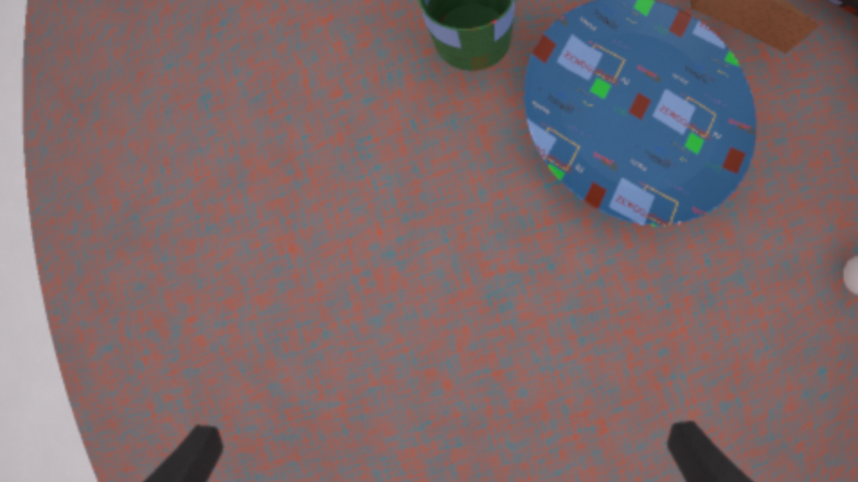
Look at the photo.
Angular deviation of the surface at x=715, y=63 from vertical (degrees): 65
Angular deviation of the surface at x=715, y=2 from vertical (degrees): 0
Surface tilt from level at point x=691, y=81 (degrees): 0
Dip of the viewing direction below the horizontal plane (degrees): 81
